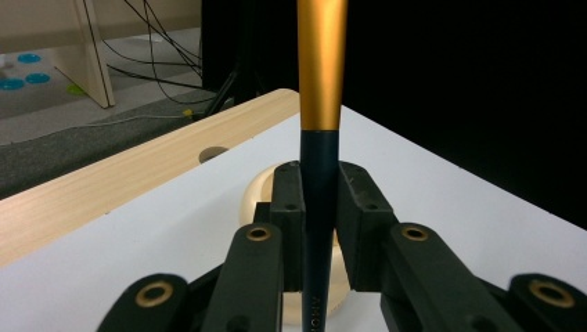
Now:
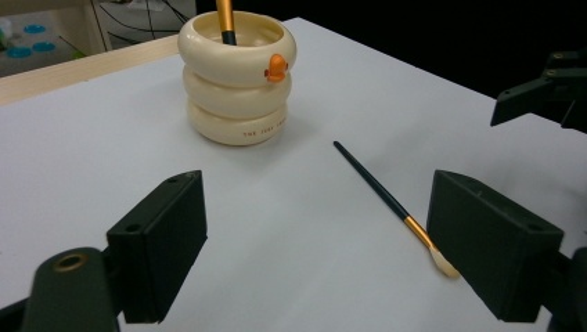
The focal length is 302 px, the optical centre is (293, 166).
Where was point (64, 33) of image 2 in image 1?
[60, 64]
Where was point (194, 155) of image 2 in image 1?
out of view
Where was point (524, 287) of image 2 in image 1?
on the gripper
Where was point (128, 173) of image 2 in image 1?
out of view
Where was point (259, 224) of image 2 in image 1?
out of view
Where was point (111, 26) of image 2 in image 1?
[110, 58]
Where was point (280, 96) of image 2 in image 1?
hidden
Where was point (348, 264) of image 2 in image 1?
out of view
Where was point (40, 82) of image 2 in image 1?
[50, 204]
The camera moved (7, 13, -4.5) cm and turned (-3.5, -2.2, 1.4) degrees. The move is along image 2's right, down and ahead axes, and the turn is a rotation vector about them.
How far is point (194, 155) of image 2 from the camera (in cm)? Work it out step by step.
In image 1: out of view, so can't triangulate
Estimated depth ≈ 28.3 cm
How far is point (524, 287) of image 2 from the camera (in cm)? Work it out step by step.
In image 1: it moves with the camera, so can't triangulate
Estimated depth ≈ 6.7 cm
